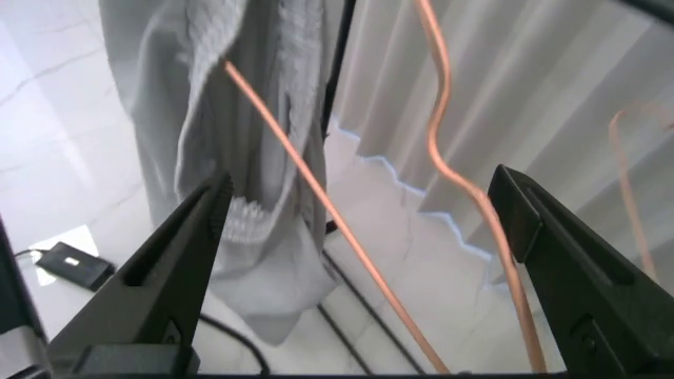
Tell me: the spot at pixel (369, 55) or the spot at pixel (568, 68), which is nearer the camera?
A: the spot at pixel (369, 55) B: the spot at pixel (568, 68)
Answer:
B: the spot at pixel (568, 68)
closer to camera: the spot at pixel (442, 203) or the spot at pixel (480, 125)?
A: the spot at pixel (480, 125) B: the spot at pixel (442, 203)
Answer:
A: the spot at pixel (480, 125)
Depth ordering question: the spot at pixel (559, 119) in front of the spot at pixel (79, 245) relative to the camera?
A: Yes B: No
Answer:
A: Yes
Given 80 in, is the spot at pixel (217, 315) nearer the camera than that?
A: Yes B: No
Answer:
A: Yes
What's the as-the-crow-flies distance from the spot at pixel (442, 203) to the spot at pixel (79, 245)?
A: 24.5 in B: 11.1 in C: 53.8 in D: 118.3 in
Answer:
C: 53.8 in
Now find how far the spot at pixel (369, 55) is from the spot at pixel (559, 119).
A: 57.8 in B: 9.1 in C: 31.2 in D: 16.8 in
Answer:
C: 31.2 in
Calculate the distance from the spot at pixel (480, 125) to the spot at pixel (217, 315).
A: 22.5 in B: 43.0 in
Answer:
B: 43.0 in
